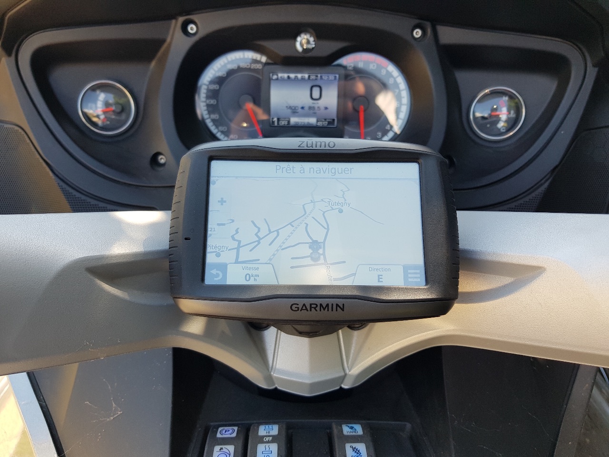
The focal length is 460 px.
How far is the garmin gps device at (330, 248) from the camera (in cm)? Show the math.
Endpoints: (168, 236), (457, 236)
True span ≈ 15.5 cm
Span in the image = 457 - 168 = 289 px
Depth = focal length · true span / span in the image = 460 · 15.5 / 289 = 24.7 cm
